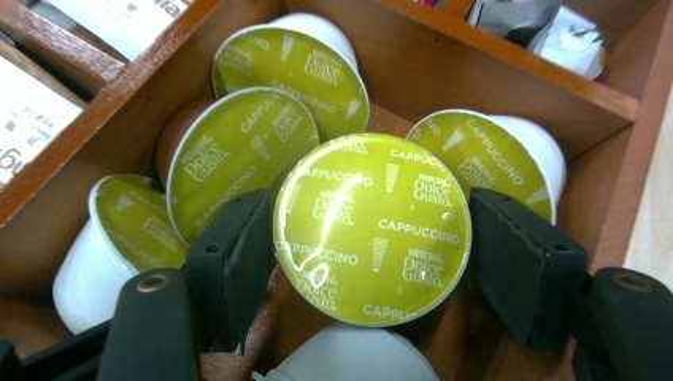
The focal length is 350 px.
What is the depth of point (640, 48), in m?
0.111
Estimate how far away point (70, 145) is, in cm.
8.3
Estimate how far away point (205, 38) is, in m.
0.102
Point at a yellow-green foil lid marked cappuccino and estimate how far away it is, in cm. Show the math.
Pixel: (372, 227)
Opposite edges: (275, 230), (470, 230)
Span in pixels = 470 - 275 = 195 px
Physical span: about 4.7 cm
Distance from the camera = focal length * physical span / span in pixels = 350 * 4.7 / 195 = 8.4 cm
